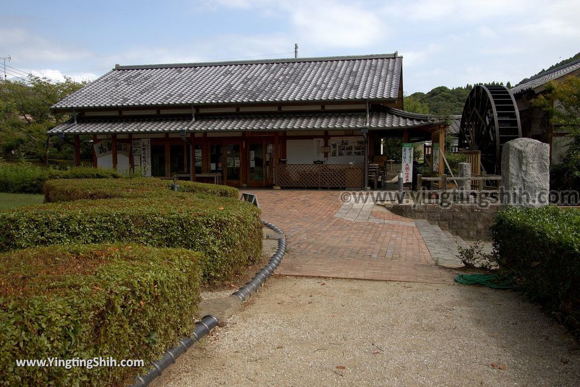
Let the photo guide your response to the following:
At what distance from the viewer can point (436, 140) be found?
18.1 m

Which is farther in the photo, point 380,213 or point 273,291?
point 380,213

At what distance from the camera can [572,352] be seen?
397cm

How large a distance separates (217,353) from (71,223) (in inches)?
111

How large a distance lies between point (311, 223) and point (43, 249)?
7.80 metres

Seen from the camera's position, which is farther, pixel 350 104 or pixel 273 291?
pixel 350 104

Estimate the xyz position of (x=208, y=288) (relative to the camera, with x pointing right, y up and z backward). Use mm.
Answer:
(-996, -1155, -5562)

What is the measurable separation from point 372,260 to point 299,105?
13401 millimetres

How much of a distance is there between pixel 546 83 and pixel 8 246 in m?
19.4

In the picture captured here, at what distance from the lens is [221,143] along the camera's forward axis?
2089 centimetres

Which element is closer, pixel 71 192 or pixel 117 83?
pixel 71 192

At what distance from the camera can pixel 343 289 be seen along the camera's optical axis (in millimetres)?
5859

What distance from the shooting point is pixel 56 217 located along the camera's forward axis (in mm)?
5562

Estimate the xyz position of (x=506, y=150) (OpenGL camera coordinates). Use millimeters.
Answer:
(3691, 740, -7805)

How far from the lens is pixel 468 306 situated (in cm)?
527

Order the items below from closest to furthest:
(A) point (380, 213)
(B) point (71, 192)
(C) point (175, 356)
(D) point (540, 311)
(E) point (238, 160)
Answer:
(C) point (175, 356), (D) point (540, 311), (B) point (71, 192), (A) point (380, 213), (E) point (238, 160)

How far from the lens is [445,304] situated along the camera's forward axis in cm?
532

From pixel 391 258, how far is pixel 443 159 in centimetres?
1002

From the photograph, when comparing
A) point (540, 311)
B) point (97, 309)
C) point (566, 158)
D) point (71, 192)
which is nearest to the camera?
point (97, 309)

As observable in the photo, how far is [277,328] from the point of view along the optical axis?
4484 mm

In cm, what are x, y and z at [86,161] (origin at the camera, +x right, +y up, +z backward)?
(-1146, 180, -2572)

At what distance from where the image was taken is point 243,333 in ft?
14.2

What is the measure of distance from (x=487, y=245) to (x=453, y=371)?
9.53 m
